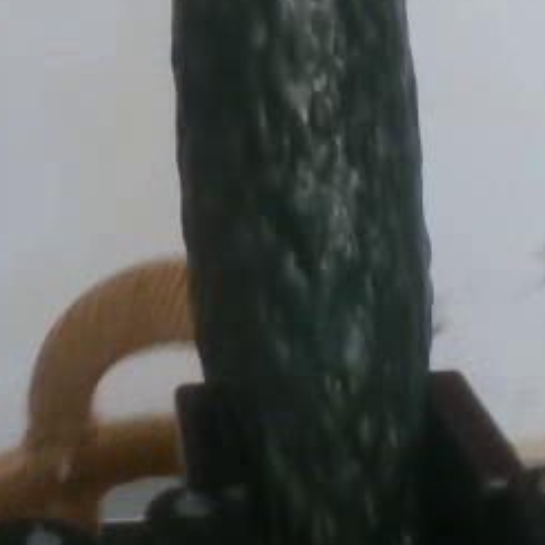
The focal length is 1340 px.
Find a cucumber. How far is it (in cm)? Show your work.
Location: (299, 143)
Edges: (182, 189), (420, 176)
Size in pixels = √((420 - 182)² + (189 - 176)²) = 238 px
Actual size ≈ 2.8 cm
Distance from the camera = focal length × actual size / size in pixels = 1340 × 2.8 / 238 = 15.8 cm
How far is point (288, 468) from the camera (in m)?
0.149
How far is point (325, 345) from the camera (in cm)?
15.0
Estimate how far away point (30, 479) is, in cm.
37.4
